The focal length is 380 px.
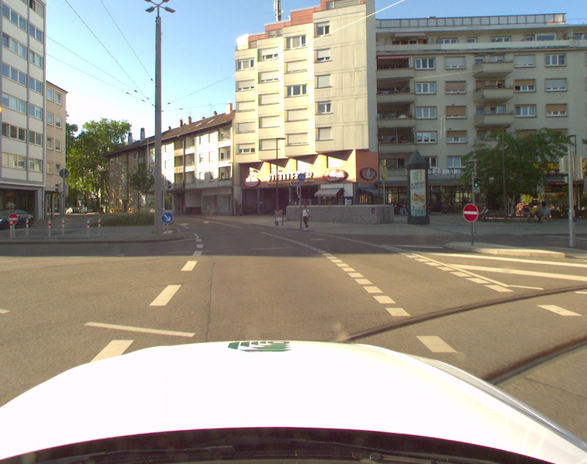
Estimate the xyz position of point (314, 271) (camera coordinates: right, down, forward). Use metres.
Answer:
(0.45, 0.90, 9.19)

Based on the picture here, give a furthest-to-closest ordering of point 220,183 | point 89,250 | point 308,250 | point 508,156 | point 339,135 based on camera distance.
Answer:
point 220,183 → point 339,135 → point 508,156 → point 89,250 → point 308,250

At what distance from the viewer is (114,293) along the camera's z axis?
21.7 feet

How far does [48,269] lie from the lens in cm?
877

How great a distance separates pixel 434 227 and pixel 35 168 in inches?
1536

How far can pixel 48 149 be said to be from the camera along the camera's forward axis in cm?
3995

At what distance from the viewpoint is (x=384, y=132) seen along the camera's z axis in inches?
1722

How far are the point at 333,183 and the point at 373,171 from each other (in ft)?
15.1

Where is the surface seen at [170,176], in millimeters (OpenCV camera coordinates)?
(-21059, -9310, 61643)

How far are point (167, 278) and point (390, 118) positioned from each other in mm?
39026

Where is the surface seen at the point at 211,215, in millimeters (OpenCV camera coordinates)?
(-11812, -2281, 52415)

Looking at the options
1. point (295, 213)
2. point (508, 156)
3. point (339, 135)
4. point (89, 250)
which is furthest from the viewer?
point (339, 135)

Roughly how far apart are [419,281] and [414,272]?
110 cm

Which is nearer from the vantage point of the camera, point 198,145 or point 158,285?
point 158,285

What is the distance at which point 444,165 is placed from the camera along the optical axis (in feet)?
142

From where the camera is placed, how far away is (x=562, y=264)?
10.8 metres

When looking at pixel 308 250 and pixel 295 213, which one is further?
pixel 295 213

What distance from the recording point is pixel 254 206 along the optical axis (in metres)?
53.2

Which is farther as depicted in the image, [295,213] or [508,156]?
[295,213]

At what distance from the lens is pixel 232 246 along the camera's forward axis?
16.1 meters

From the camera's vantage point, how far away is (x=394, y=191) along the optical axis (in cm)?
4647

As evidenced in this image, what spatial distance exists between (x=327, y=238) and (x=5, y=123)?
32.8 meters

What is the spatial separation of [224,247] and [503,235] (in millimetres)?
15900
